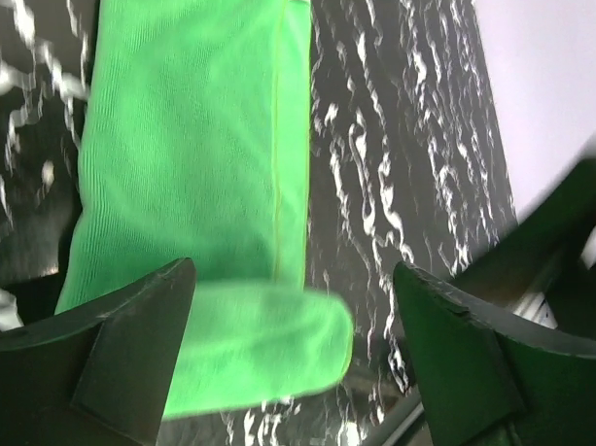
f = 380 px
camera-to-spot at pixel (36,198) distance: 18.5 cm
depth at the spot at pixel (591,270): 16.9 cm
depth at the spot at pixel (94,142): 20.2 cm
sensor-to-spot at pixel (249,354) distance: 21.6 cm
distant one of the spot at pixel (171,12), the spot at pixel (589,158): The spot at pixel (171,12)
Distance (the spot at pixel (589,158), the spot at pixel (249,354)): 18.7 cm
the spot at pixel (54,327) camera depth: 8.0 cm
